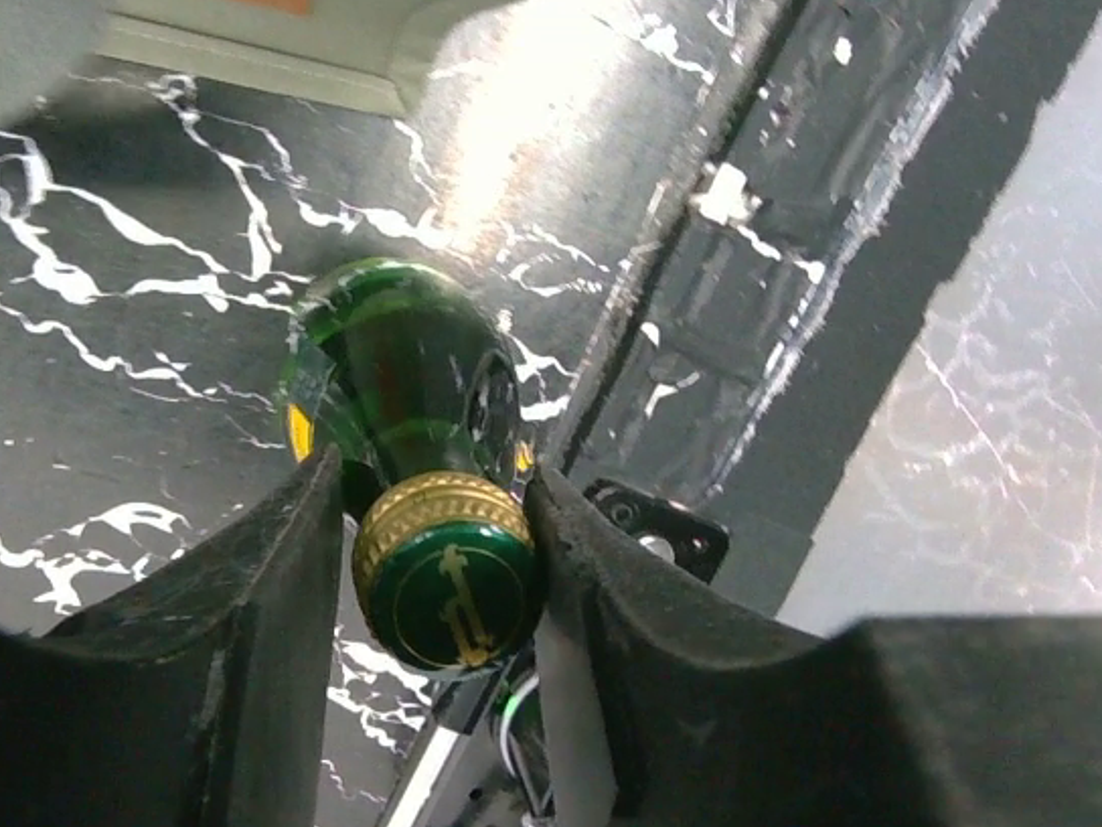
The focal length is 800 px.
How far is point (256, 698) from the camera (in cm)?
7.6
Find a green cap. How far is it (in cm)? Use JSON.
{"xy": [444, 554], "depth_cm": 11.5}
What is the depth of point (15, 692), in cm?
4.0
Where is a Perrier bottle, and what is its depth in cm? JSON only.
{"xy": [400, 376], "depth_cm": 16.9}
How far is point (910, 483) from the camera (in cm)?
35.6
